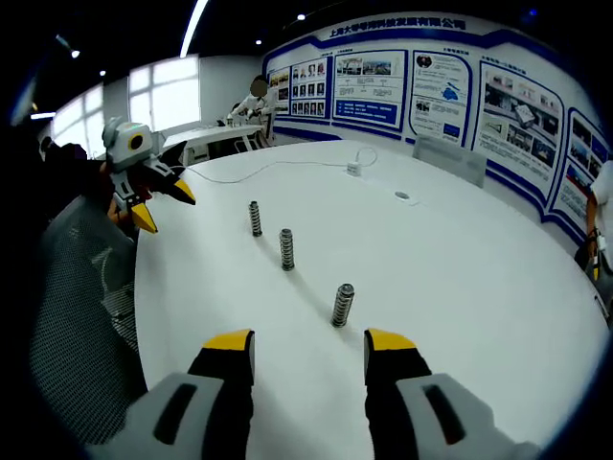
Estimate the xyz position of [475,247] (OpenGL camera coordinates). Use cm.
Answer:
(34.2, -2.2, -31.5)

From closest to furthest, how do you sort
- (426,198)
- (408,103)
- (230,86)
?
(426,198)
(408,103)
(230,86)

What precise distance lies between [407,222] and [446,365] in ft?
0.937

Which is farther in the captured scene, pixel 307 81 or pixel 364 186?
pixel 307 81

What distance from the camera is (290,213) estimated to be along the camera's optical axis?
0.385 metres

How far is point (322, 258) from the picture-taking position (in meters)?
0.286

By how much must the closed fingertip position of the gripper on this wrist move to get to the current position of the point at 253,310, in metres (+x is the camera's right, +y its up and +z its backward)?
(-0.067, -0.021, -0.085)

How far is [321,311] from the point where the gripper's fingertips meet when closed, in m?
0.091

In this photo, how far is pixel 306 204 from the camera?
0.415m

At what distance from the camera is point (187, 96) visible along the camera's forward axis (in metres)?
2.819

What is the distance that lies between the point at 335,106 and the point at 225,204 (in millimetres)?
2774

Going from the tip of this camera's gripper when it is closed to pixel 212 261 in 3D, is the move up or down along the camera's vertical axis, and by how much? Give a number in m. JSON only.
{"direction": "up", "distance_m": 0.026}

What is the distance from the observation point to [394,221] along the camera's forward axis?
374 mm

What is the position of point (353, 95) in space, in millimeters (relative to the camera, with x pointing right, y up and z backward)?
(573, 1843, -2130)

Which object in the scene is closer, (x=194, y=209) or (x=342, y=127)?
(x=194, y=209)

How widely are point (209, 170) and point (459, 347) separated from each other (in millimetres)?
801

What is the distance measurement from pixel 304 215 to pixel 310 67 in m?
3.372

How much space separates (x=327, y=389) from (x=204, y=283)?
0.195 m

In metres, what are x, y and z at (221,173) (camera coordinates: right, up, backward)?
(-0.282, 0.202, -0.585)

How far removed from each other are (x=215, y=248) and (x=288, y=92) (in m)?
3.915

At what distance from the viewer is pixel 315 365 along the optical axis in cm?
16.3

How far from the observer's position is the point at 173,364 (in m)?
0.142

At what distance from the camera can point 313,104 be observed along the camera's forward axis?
276.7 cm

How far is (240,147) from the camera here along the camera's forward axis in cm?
218.9

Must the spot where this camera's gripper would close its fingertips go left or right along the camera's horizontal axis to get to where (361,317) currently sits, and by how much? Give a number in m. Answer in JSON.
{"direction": "right", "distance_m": 0.053}

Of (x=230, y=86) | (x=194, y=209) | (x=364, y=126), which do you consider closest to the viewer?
(x=194, y=209)
